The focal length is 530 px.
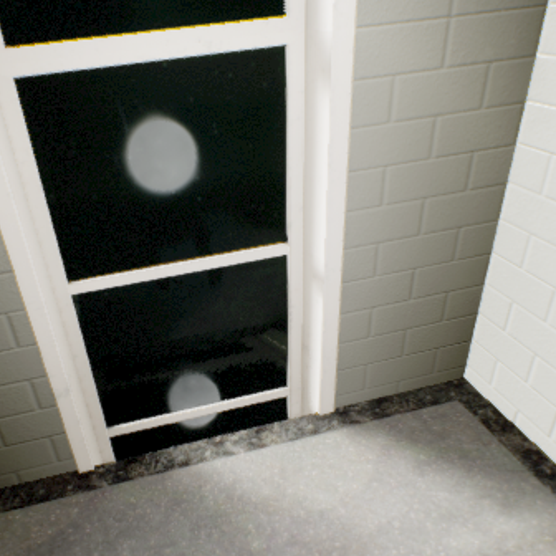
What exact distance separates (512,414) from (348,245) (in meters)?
1.22

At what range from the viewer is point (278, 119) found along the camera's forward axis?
224 cm

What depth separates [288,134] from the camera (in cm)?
226

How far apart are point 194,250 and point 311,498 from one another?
3.98ft

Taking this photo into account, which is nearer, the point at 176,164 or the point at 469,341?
the point at 176,164

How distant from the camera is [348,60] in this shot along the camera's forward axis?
2024 millimetres

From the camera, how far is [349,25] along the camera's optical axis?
1976mm

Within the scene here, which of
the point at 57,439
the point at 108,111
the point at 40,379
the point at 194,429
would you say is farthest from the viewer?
the point at 194,429

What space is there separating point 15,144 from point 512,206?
208 cm

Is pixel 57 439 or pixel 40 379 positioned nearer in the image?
pixel 40 379

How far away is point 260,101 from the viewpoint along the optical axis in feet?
7.16

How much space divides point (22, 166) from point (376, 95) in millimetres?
1348

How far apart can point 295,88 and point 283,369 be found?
1378 mm

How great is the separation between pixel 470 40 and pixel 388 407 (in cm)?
168

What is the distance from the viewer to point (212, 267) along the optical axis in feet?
7.83

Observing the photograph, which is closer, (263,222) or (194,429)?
(263,222)

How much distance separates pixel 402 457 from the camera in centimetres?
250

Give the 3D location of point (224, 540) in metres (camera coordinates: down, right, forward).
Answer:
(1.10, -0.23, 2.07)

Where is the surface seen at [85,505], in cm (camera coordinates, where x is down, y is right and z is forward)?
(104, -88, 221)

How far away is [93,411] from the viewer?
97.6 inches

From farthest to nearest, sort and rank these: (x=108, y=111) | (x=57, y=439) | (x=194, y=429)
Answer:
(x=194, y=429) → (x=57, y=439) → (x=108, y=111)

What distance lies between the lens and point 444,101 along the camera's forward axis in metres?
2.26

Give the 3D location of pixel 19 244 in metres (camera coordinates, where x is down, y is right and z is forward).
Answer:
(-0.12, -0.95, 1.85)
